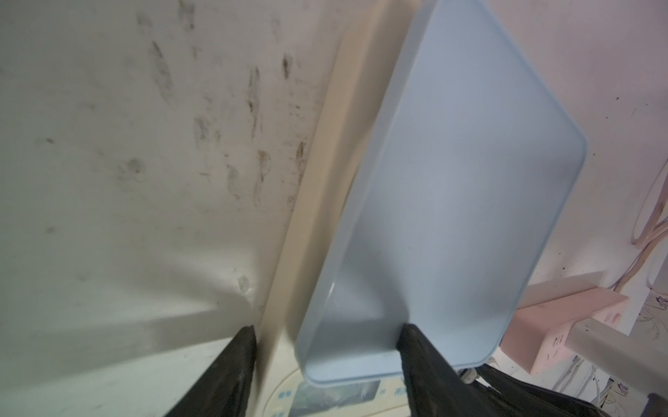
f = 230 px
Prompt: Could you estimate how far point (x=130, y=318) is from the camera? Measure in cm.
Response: 7.9cm

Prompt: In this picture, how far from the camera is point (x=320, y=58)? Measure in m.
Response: 0.082m

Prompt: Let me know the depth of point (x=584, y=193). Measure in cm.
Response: 21.2cm

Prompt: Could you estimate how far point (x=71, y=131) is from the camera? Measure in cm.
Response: 6.1cm

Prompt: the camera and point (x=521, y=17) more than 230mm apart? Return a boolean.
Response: false

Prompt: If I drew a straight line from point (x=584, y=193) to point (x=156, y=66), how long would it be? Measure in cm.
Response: 31.6cm

